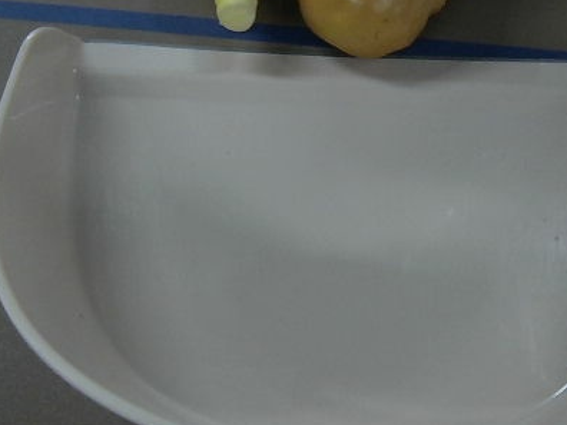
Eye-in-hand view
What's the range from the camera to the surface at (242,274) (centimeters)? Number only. 22.8
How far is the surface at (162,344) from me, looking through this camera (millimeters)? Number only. 217
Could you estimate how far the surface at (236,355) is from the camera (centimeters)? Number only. 21.5
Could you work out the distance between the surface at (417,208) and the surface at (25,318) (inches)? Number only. 5.3
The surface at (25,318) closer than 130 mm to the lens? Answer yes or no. No
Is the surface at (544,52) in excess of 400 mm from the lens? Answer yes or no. No
